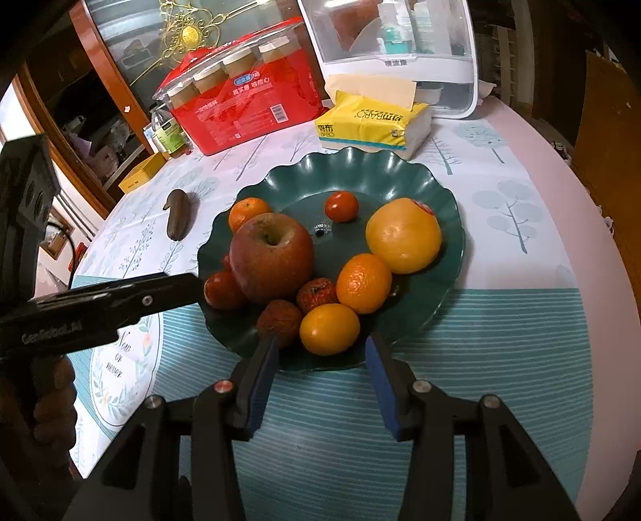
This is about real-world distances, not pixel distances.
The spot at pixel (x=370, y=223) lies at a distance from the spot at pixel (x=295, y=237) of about 53 mm.
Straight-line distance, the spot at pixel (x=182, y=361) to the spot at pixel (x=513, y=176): 403 mm.
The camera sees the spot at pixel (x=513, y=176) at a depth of 201 mm.
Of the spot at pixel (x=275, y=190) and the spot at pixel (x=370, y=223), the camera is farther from the spot at pixel (x=275, y=190).
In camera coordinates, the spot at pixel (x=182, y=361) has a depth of 194 mm.
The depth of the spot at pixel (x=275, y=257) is 152 mm.
